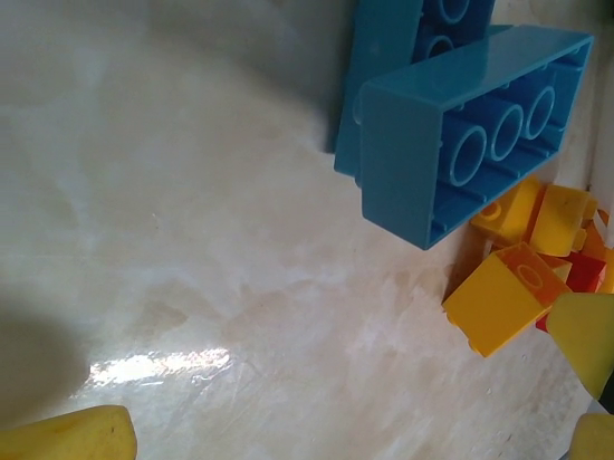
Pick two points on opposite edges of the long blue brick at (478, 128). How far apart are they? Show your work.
Real size ≈ 3.5 cm
Opposite edges: (450, 53), (502, 192)
Apparent size = sqrt((502 - 450)^2 + (192 - 53)^2) = 148 px
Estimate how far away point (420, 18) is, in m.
0.107
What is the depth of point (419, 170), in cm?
8.4
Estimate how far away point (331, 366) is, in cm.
16.3
